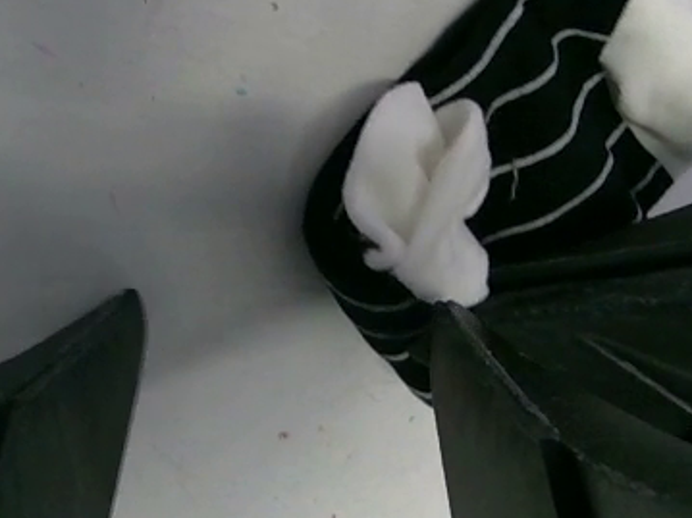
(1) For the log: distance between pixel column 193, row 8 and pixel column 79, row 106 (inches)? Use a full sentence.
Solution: As the crow flies, pixel column 193, row 8 to pixel column 79, row 106 is 1.0 in.
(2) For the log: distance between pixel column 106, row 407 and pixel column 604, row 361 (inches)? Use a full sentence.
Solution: As the crow flies, pixel column 106, row 407 to pixel column 604, row 361 is 4.1 in.
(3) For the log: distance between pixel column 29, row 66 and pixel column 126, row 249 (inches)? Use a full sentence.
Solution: As the crow flies, pixel column 29, row 66 to pixel column 126, row 249 is 1.6 in.
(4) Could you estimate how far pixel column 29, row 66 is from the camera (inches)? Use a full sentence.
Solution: Relative to the camera, pixel column 29, row 66 sits at a depth of 4.7 in.
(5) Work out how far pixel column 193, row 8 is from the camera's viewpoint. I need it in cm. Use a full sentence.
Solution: The camera is separated from pixel column 193, row 8 by 13.1 cm.
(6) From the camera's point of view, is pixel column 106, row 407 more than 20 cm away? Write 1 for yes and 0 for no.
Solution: 0
